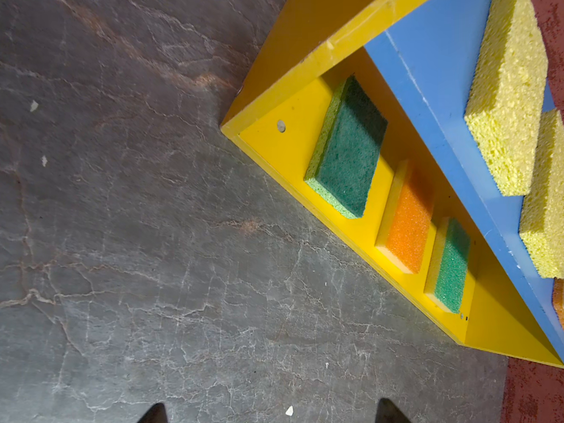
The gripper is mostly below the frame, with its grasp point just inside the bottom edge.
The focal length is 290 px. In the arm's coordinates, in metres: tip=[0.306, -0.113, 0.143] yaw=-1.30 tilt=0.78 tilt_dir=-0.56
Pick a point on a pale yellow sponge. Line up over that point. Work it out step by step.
Pale yellow sponge: pixel (548, 202)
Going straight down, the gripper lands at: (155, 335)
Gap right in the picture ≈ 0.252 m
Gap up in the picture ≈ 0.091 m
Picture right, in the arm's axes = (cos(yaw), sin(yaw)) = (cos(-1.30), sin(-1.30)) = (0.267, -0.964)
Picture up, in the arm's axes = (-sin(yaw), cos(yaw)) = (0.964, 0.267)
Move = gap right * picture right + gap up * picture up = 0.252 * (0.267, -0.964) + 0.091 * (0.964, 0.267) = (0.155, -0.219) m
Target = tip + move = (0.306, -0.113) + (0.155, -0.219) = (0.461, -0.332) m
Distance to move = sqrt(0.155^2 + (-0.219)^2) = 0.268 m
Lined up before moving (within 0.02 m)? 0.268 >= 0.02, so no
